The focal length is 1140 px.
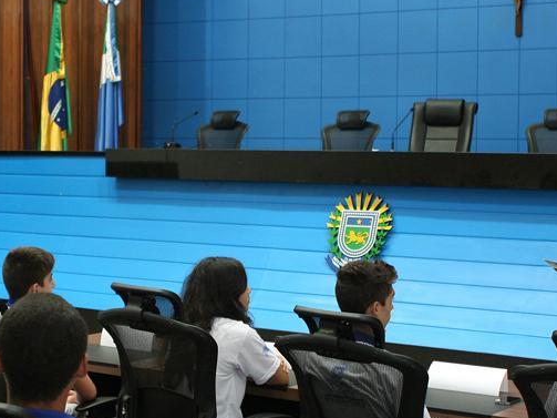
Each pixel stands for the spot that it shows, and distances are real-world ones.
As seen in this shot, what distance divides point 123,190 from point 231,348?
4.47m

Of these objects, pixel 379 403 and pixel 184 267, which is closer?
pixel 379 403

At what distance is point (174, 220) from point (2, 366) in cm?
567

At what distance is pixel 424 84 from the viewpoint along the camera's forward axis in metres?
10.2

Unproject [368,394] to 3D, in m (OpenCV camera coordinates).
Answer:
(0.24, 0.50, 3.15)

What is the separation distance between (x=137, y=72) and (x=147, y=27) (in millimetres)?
1004

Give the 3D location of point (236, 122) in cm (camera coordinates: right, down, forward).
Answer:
(-32, -66, 881)

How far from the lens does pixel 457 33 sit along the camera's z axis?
10071mm

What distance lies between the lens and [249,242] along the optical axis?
7410mm

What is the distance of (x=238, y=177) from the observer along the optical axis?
7.39m

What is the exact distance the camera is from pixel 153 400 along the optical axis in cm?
364

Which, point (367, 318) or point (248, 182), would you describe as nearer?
point (367, 318)

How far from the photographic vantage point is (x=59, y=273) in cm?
817

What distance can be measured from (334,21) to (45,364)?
8846 millimetres

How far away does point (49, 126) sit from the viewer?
9702 millimetres

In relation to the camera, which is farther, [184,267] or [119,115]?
[119,115]

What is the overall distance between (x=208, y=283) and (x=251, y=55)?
294 inches

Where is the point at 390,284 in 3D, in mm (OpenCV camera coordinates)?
(345, 234, 3599)

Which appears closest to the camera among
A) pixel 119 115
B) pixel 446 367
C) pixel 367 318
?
pixel 367 318

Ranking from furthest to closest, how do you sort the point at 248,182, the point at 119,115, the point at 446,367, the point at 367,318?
the point at 119,115 → the point at 248,182 → the point at 446,367 → the point at 367,318

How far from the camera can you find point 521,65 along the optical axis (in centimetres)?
984

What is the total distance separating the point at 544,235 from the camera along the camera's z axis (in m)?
6.53

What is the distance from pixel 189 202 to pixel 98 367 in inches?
141
